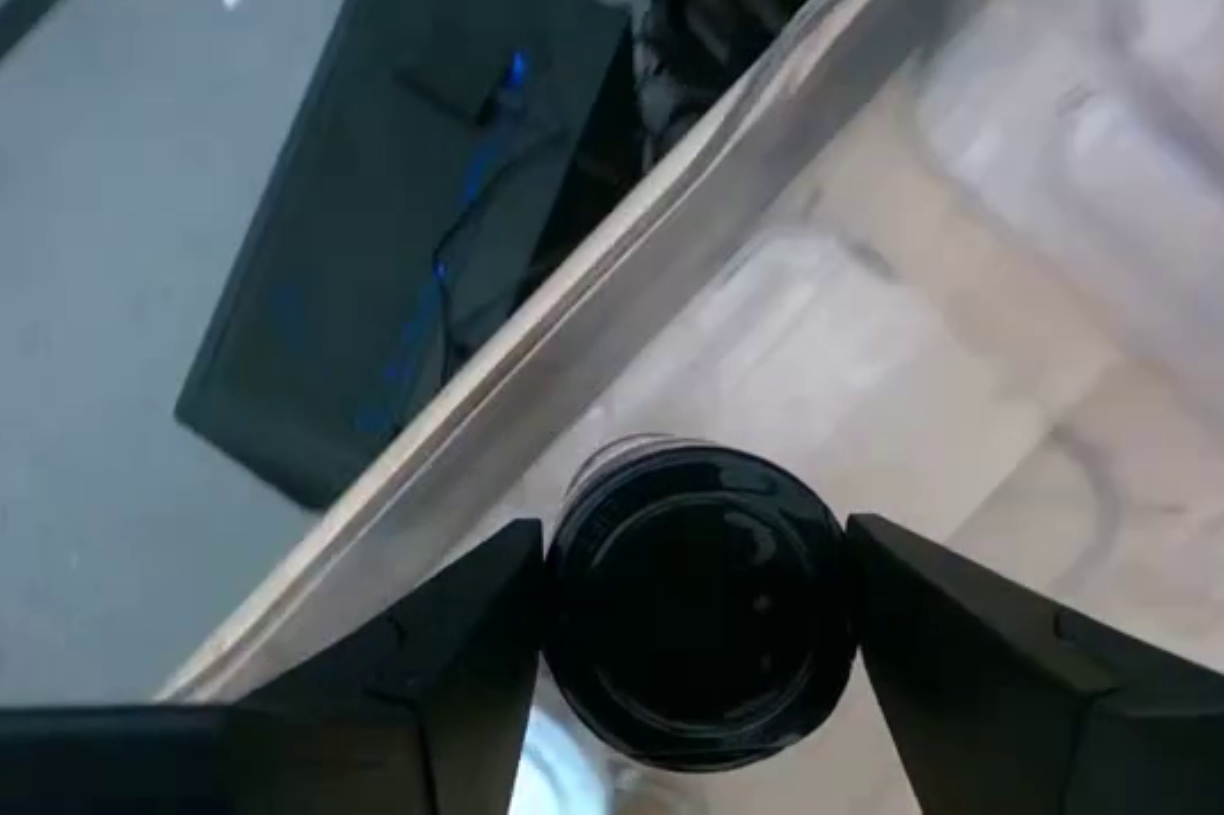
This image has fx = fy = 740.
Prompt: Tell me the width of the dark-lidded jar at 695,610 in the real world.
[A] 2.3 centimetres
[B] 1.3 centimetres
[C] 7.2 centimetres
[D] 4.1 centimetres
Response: [D] 4.1 centimetres

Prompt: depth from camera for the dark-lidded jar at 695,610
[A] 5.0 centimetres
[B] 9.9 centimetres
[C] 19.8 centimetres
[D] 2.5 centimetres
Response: [B] 9.9 centimetres

